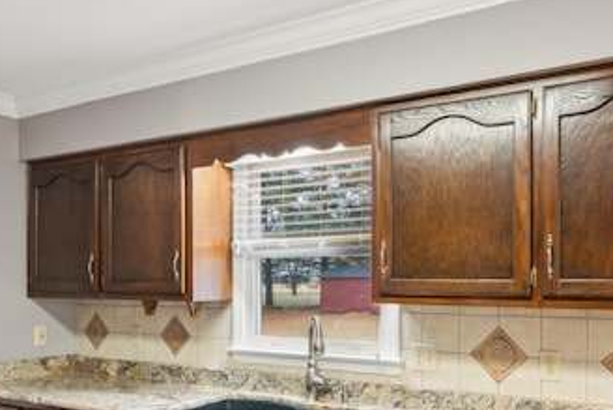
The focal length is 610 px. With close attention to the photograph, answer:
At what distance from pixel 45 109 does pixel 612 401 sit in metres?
3.11

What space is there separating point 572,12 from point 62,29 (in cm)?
194

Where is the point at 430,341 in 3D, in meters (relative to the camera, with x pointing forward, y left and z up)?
(2.51, -0.52, -0.57)

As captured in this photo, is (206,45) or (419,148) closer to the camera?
(419,148)

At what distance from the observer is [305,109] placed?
2540 millimetres

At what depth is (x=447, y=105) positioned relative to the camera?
2.23 meters

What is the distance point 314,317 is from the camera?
279 cm

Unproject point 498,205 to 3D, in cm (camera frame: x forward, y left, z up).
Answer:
(210, -66, 0)

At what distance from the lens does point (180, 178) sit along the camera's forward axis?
297cm

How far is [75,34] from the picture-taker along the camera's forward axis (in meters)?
2.69

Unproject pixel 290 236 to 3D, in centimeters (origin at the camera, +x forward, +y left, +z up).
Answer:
(302, 7, -16)

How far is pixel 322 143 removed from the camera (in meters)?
2.58

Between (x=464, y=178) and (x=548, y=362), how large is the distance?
77cm

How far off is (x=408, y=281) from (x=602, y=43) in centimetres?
101

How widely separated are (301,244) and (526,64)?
134 centimetres

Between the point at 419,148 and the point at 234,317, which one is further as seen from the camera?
the point at 234,317

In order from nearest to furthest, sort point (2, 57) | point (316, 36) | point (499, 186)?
point (499, 186) < point (316, 36) < point (2, 57)

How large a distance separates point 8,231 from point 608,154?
10.1 feet

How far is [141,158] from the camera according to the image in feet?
10.3

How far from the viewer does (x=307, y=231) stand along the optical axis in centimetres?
297

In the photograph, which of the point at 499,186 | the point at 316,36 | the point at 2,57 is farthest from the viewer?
the point at 2,57

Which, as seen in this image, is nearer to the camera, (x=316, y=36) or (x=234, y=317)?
(x=316, y=36)

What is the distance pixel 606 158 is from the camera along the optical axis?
1923 millimetres
